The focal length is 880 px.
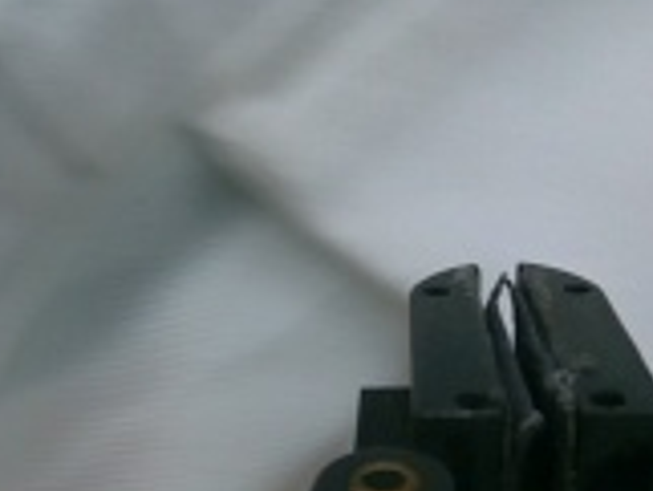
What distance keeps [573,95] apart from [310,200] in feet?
0.197

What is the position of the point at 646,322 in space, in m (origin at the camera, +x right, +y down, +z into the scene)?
(0.056, 0.013, 0.149)

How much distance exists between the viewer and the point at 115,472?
197mm

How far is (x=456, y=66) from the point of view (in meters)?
0.191

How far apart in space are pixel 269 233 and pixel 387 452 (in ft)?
0.455

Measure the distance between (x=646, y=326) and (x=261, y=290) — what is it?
0.092 metres

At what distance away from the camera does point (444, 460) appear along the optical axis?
7.5cm

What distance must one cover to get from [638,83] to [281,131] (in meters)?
0.077

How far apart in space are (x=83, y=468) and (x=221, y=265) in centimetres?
5.4

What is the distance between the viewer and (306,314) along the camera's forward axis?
20.2 centimetres

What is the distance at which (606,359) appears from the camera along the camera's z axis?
0.269ft

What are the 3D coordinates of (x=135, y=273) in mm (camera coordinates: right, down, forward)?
(-44, 7, 215)

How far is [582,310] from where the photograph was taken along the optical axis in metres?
0.093

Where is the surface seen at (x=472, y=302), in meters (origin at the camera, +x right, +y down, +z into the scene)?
(0.017, 0.006, 0.098)

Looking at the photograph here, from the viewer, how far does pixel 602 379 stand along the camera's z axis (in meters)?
0.078

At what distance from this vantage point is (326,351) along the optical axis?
0.199m

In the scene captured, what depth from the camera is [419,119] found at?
0.622 ft
